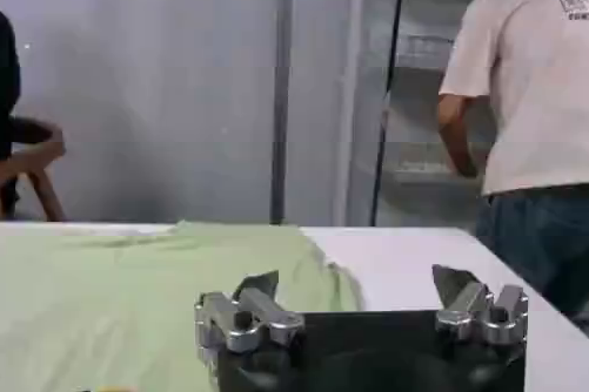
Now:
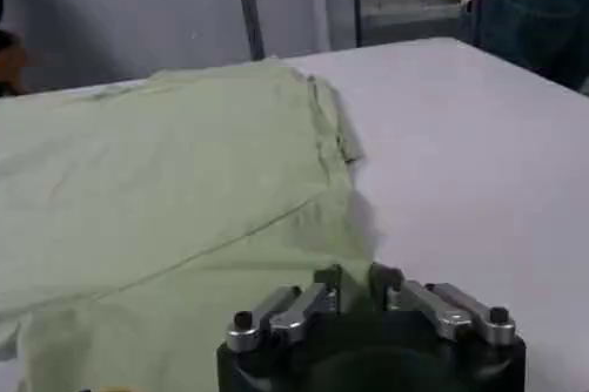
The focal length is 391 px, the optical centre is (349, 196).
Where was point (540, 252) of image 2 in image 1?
out of view
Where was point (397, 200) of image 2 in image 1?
out of view
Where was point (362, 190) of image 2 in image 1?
out of view
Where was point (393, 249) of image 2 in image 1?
out of view
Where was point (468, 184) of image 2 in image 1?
out of view
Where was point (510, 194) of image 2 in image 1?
out of view
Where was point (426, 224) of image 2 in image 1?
out of view
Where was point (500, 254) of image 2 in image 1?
out of view
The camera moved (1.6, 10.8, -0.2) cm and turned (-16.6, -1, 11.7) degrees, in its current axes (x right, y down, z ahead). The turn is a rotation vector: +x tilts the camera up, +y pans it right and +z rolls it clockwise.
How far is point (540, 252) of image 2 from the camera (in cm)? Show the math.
Match in image 1: out of view, so can't triangulate
Depth ~ 24.7 cm
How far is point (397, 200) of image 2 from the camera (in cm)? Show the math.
Match in image 1: out of view, so can't triangulate
Depth ~ 30.3 cm
